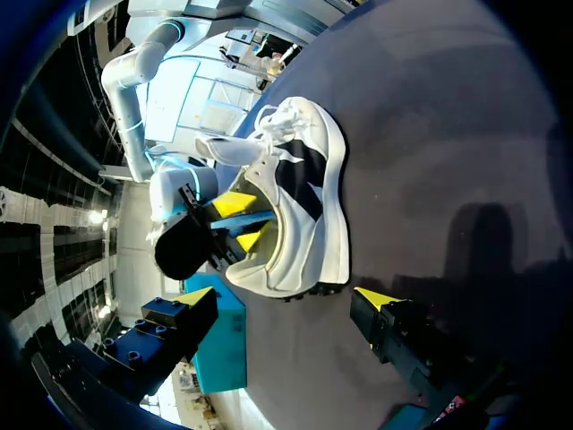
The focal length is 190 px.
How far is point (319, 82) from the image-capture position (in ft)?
0.91

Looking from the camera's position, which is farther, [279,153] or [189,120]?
[189,120]

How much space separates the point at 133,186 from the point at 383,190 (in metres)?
7.83

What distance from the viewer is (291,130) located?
0.683 ft

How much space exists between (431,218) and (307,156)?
0.14m

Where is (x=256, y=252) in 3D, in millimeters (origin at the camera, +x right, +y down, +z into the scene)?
(-30, 35, 199)

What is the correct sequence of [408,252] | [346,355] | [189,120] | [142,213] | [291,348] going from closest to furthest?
[408,252], [346,355], [291,348], [189,120], [142,213]

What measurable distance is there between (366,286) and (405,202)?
9.2cm

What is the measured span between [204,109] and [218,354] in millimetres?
3867

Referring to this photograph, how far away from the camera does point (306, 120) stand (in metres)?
0.21

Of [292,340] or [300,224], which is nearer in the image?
[300,224]

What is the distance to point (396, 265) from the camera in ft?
0.49

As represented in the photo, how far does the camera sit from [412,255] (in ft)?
0.45

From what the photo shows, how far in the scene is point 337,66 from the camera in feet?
0.78

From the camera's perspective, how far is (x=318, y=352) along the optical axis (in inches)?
8.26

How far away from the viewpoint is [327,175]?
202 mm

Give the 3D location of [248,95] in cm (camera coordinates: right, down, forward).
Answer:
(-67.7, -231.3, 294.4)

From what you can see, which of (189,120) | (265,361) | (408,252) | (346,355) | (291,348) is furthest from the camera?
(189,120)

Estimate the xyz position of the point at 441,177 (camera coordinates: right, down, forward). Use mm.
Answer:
(134, -35, 117)

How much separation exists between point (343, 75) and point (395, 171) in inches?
7.60

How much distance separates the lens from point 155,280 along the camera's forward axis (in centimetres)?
569.0

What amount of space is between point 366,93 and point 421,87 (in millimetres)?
81
